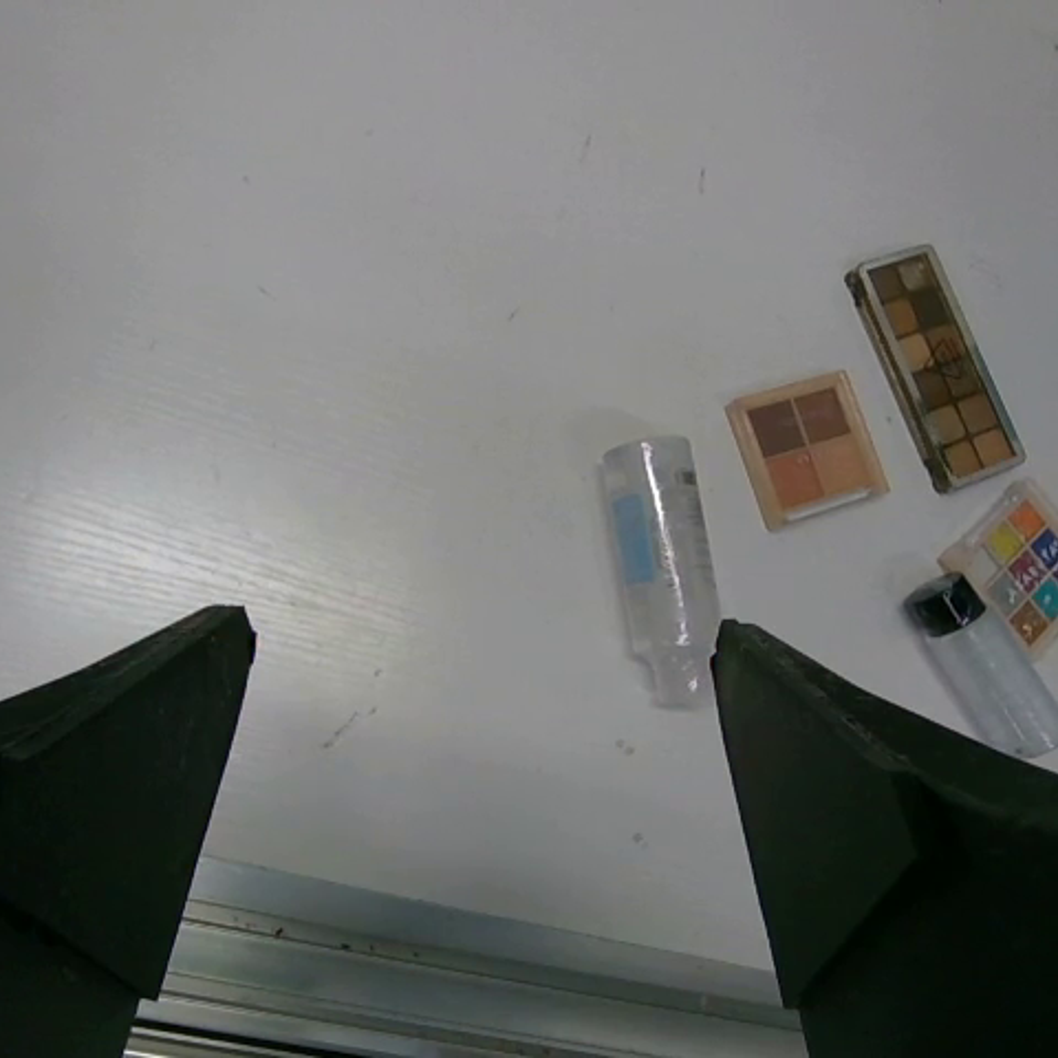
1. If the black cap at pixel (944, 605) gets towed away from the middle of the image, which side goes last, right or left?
Left
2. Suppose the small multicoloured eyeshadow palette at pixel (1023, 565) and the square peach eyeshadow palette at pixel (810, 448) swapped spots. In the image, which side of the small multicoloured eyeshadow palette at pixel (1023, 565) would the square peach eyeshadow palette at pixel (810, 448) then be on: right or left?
Right
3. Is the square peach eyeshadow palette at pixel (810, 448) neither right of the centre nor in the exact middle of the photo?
No
